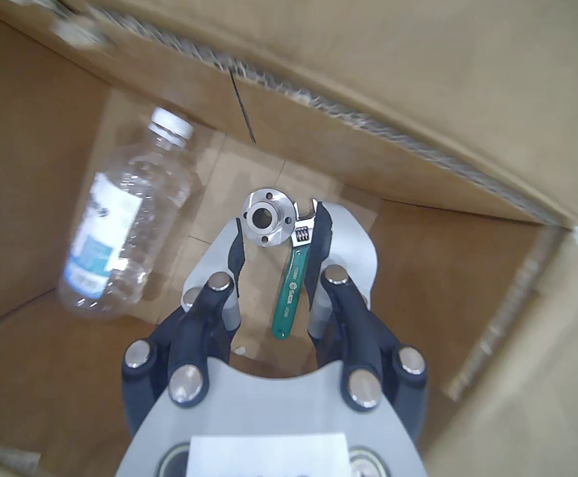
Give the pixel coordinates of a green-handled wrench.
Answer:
(292, 278)

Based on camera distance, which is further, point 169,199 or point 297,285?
point 297,285

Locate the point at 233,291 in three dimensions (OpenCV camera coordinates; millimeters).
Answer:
(-21, 20, 88)

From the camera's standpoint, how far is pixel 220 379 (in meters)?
0.06

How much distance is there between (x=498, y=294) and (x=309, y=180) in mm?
172

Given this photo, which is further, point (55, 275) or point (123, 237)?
point (55, 275)

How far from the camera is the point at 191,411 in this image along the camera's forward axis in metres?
0.06

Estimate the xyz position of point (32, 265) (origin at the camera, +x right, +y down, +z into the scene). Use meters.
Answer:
(-0.233, 0.026, 0.196)

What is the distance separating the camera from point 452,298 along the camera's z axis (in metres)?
0.13

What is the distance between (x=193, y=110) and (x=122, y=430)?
0.23m

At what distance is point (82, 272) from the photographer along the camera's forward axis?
0.583 feet

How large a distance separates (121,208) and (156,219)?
30 mm

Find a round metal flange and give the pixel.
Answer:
(261, 218)

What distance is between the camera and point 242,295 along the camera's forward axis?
0.26m

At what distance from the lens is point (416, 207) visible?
194mm

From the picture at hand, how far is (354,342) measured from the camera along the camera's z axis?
7.0 cm

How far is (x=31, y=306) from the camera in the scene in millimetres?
202

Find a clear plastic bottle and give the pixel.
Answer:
(121, 229)

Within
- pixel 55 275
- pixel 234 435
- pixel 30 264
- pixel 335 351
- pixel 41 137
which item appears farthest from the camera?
pixel 55 275

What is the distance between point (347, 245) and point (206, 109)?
13.2 centimetres
